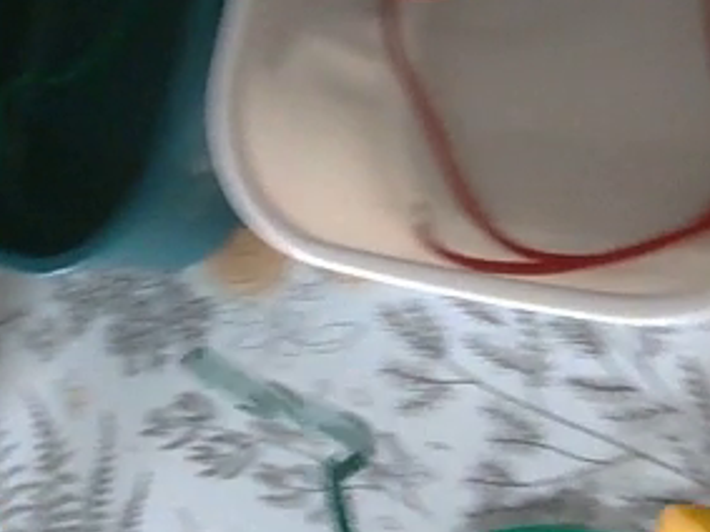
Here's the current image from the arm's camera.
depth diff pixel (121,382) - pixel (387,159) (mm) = 52
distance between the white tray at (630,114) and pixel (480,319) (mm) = 70
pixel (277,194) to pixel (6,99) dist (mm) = 188
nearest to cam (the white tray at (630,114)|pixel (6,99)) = white tray at (630,114)
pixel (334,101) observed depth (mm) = 287
